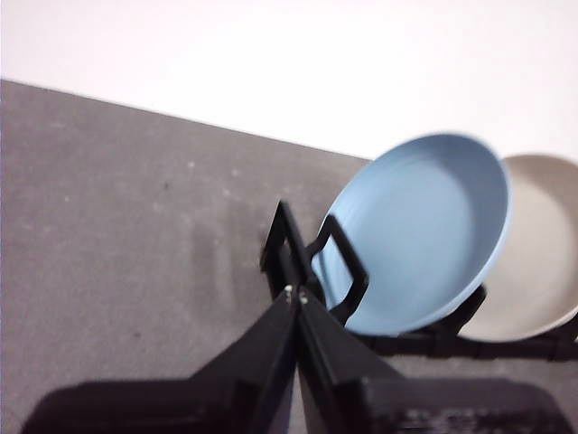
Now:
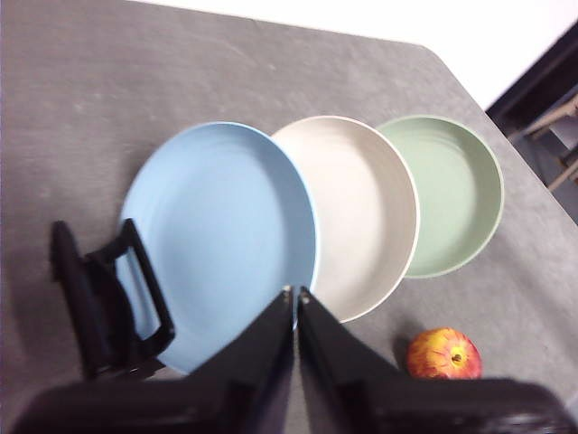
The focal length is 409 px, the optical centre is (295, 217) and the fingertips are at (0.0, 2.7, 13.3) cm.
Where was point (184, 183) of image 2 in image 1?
[378, 197]
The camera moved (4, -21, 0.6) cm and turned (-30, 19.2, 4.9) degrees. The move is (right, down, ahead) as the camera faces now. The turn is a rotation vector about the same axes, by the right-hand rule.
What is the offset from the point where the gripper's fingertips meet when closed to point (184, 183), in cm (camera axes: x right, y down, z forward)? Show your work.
Match in image 1: (378, 197)
Lens distortion: small
With the camera's turn undone = (378, 197) rotated by (30, -19.2, -4.9) degrees = (226, -49)
Shift in y = -49 - 183 = -232 px
Pixels from centre = -49 - 217 = -266 px
Depth = (focal length * move down - pixels from centre * move ahead) / shift = (409 * (-21) - (-266) * 0.6) / (-232) = (-8589 - (-159.6)) / (-232) = -8429.4 / (-232) = 36.3 cm
Right of the camera = (x - centre x) * depth / focal length = (184 - 295) * 36.3 / 409 = -9.9 cm
Down from the camera = (y - centre y) * depth / focal length = (183 - 217) * 36.3 / 409 = -3.0 cm
From the fingertips = (right, down, depth) - fingertips = (-9.9, -3.0, 36.3) - (0.0, 2.7, 13.3) = (-9.9, -5.7, 23.0) cm
Between the fingers? no
